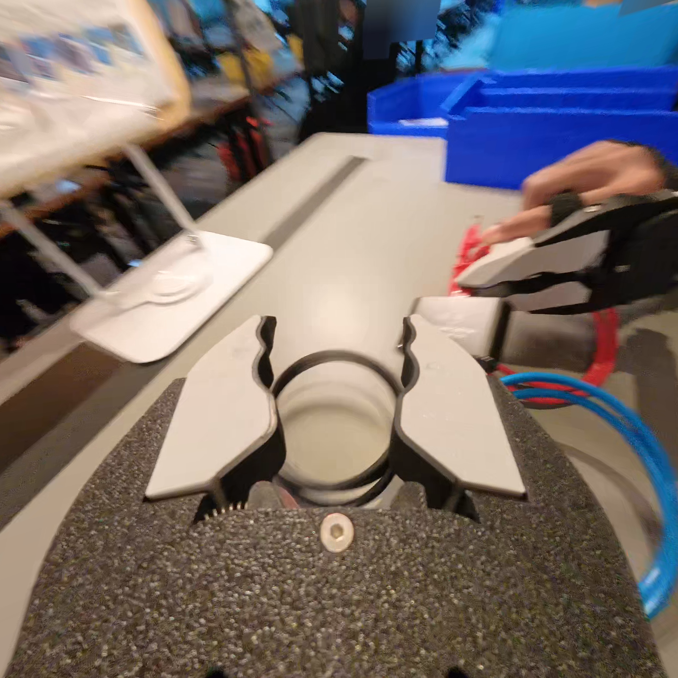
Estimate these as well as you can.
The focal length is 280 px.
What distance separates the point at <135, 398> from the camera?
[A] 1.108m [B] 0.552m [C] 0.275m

C

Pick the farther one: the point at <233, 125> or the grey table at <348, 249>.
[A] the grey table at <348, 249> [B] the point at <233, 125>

B

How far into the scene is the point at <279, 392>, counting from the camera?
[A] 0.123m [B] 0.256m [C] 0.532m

B

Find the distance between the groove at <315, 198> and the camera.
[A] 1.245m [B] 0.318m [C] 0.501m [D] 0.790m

C

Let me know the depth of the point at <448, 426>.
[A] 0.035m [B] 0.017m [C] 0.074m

C

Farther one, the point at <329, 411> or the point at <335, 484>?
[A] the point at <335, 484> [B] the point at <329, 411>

B

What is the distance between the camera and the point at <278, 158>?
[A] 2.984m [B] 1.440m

A

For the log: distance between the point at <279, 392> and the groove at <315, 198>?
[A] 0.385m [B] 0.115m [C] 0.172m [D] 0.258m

A

